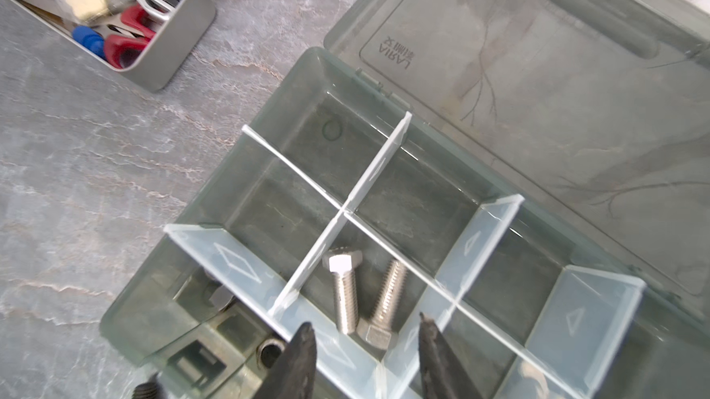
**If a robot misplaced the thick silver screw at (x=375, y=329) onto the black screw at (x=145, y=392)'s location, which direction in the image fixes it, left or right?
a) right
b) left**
a

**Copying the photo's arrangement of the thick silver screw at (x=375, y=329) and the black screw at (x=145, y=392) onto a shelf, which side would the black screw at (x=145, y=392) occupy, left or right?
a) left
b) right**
a

